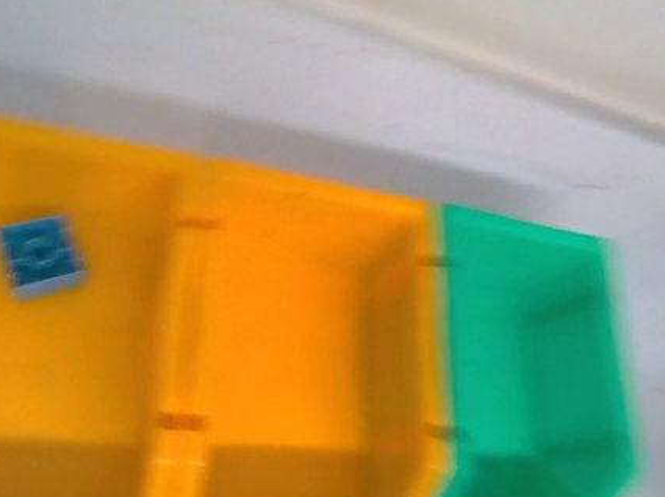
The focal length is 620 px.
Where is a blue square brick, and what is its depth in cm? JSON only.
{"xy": [41, 257], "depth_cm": 29.0}
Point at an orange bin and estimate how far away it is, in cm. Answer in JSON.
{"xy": [240, 363], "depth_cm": 33.8}
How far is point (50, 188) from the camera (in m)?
0.283
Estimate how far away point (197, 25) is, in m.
0.391
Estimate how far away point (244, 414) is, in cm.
33.1
